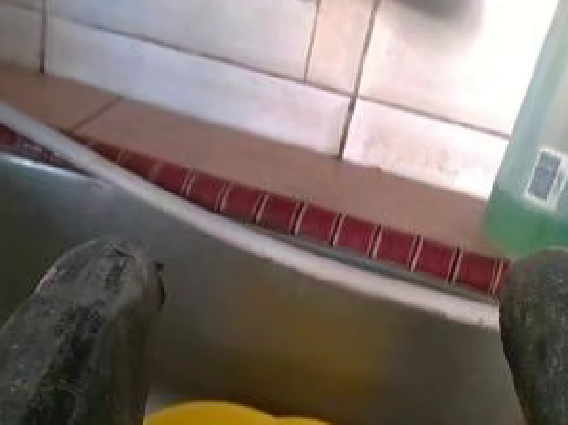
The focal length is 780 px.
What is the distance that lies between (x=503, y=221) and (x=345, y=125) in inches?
4.29

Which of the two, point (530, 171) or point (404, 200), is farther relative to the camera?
point (404, 200)

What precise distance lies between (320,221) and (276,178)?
41 millimetres

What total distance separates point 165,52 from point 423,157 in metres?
0.160

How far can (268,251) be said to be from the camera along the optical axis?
1.169 feet

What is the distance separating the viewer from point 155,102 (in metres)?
0.456

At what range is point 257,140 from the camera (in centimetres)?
43.9

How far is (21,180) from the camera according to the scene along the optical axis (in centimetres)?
38.6

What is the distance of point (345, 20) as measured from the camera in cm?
41.0

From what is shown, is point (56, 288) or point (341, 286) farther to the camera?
point (341, 286)

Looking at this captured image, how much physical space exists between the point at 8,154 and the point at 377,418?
0.767 ft

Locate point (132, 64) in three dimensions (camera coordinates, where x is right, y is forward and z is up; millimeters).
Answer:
(-90, 450, 88)

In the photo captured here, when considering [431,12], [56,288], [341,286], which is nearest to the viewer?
[56,288]

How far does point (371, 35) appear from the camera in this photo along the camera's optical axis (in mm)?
410

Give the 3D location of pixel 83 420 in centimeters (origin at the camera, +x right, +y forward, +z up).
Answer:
(-1.7, 6.4, -1.8)

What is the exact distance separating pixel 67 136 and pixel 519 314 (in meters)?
0.345

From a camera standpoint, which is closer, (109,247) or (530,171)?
(109,247)

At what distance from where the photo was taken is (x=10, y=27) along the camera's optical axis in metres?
0.461

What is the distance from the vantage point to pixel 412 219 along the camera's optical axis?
1.294ft

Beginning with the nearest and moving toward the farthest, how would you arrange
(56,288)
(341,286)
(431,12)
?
(56,288)
(341,286)
(431,12)

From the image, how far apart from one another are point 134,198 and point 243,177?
6.0cm

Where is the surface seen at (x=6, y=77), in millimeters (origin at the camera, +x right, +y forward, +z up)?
(-167, 452, 81)

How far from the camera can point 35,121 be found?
391mm
